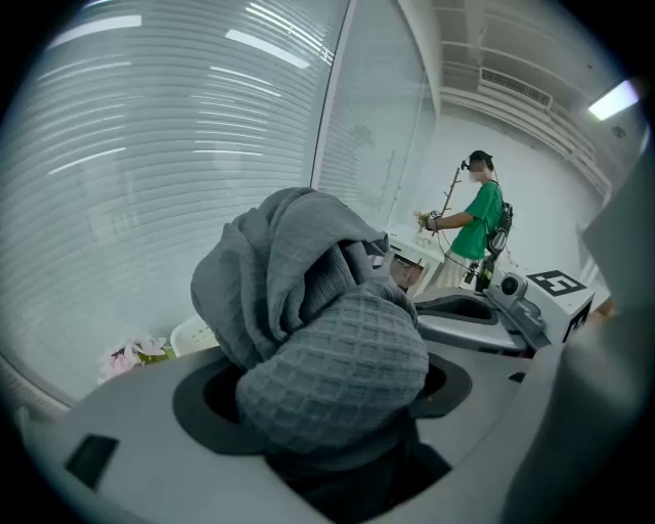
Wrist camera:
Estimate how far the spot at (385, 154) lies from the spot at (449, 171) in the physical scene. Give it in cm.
171.9
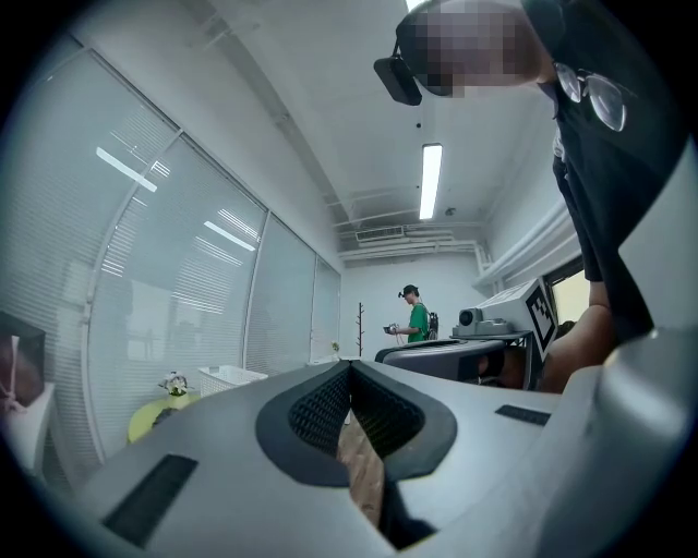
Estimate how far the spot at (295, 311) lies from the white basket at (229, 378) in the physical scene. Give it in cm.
105.2
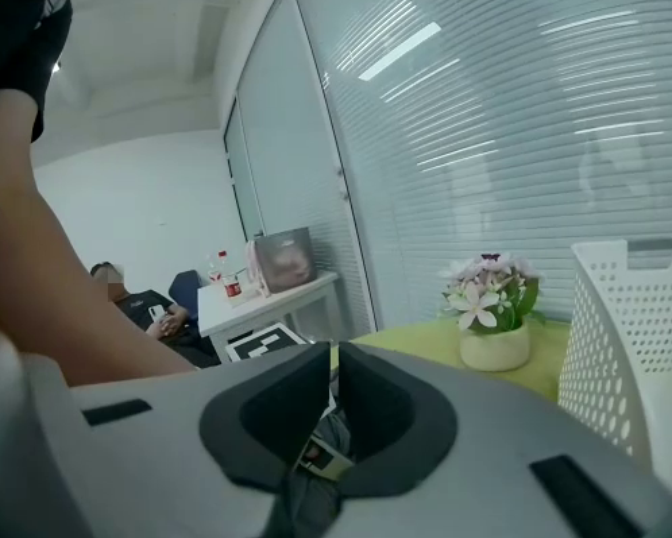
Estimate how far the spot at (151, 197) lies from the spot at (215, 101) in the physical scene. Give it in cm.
139.7
